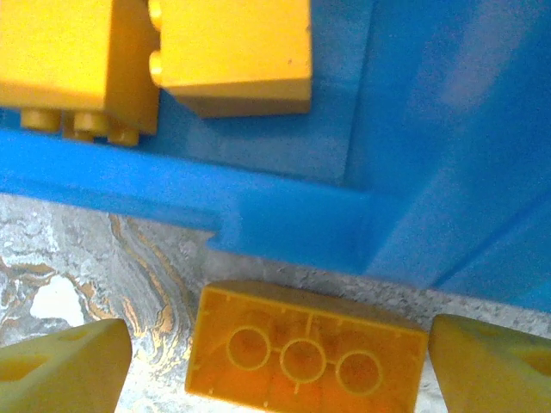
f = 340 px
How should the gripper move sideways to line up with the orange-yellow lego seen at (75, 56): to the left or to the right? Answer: left
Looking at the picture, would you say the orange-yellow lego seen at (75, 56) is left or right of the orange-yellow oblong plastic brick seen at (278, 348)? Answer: left
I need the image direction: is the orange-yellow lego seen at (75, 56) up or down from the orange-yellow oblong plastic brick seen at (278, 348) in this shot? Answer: up
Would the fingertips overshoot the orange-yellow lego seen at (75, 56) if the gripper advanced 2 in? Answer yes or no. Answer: Yes.
